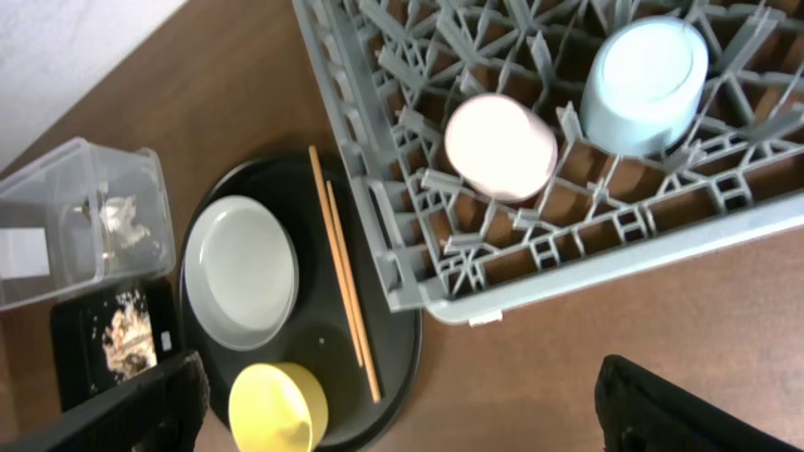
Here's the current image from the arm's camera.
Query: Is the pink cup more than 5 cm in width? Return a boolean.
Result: true
